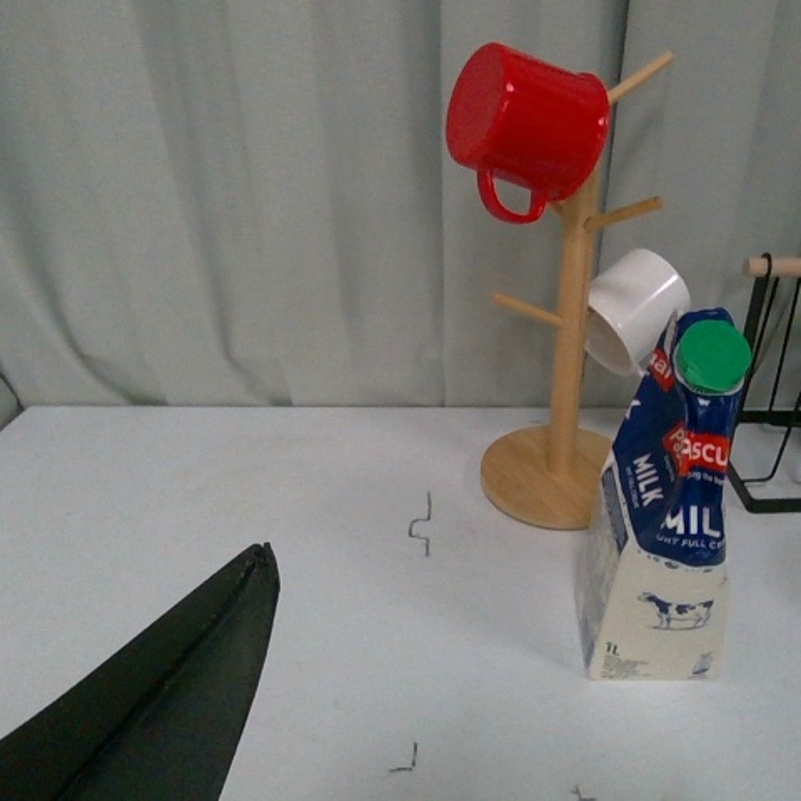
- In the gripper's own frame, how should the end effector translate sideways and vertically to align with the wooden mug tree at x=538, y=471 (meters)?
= right: 0.040 / down: 0.234
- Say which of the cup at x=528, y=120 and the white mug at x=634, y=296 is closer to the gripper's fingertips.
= cup
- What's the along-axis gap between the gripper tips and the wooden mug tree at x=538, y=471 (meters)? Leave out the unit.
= 0.353
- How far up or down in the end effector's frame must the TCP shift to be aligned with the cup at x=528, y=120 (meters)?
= up: 0.027
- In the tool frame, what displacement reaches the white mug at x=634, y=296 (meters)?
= right: 0.100 / down: 0.091 / forward: 0.358
